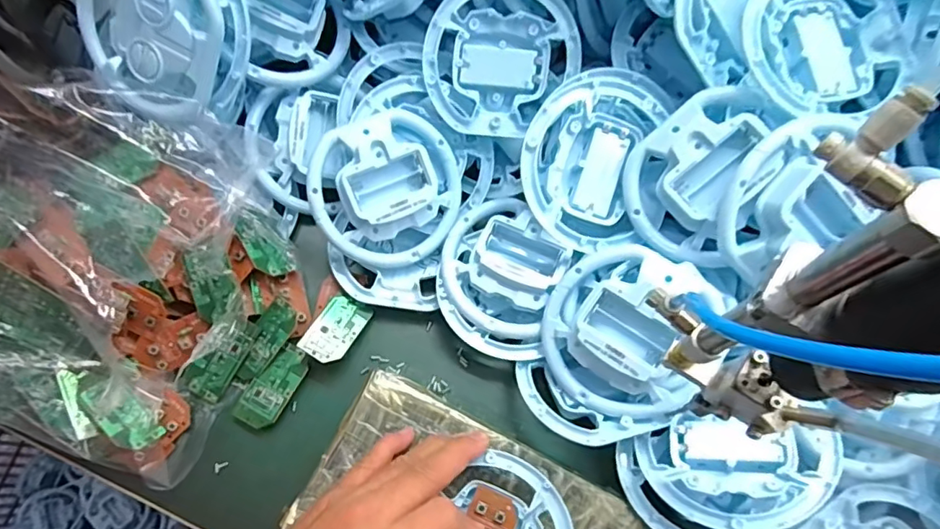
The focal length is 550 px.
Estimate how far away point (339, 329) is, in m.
0.377
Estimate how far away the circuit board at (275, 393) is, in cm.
37.6
